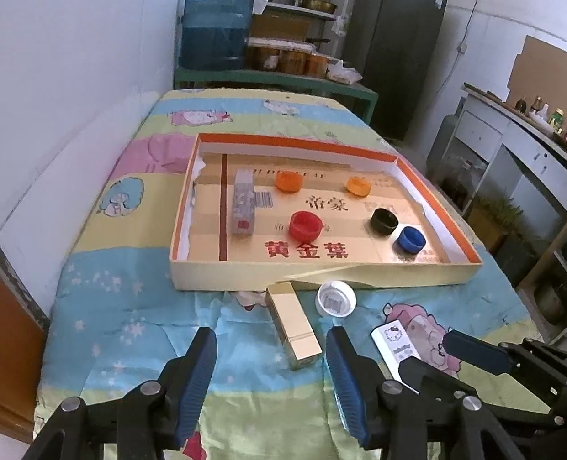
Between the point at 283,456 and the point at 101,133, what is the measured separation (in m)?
0.375

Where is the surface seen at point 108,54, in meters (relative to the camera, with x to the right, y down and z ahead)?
(-0.220, -0.238, 0.258)

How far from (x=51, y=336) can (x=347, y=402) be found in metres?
0.204

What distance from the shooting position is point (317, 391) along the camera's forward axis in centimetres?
15.7

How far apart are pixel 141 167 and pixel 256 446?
330 mm

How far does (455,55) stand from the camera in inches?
64.02

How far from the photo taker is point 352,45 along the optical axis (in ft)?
5.941

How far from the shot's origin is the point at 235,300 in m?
0.198

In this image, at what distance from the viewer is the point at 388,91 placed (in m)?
1.930

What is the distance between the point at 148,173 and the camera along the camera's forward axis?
31.2 centimetres

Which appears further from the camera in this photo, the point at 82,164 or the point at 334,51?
the point at 334,51

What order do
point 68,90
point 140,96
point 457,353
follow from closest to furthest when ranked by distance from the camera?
point 457,353 → point 68,90 → point 140,96

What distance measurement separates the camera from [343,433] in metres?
0.137

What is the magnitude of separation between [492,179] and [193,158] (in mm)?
1461

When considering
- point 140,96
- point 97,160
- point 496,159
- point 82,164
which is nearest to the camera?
point 82,164

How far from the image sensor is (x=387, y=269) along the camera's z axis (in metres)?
0.215

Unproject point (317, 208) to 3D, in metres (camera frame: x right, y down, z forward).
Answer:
(0.036, -0.023, 0.299)

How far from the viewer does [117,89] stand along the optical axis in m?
0.318

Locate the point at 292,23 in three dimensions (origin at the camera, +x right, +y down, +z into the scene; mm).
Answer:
(47, -869, 935)

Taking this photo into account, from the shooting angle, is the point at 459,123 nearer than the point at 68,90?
No

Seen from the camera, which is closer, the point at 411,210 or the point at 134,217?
the point at 134,217

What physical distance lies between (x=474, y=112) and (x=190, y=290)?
62.59 inches

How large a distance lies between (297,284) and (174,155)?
10.23 inches
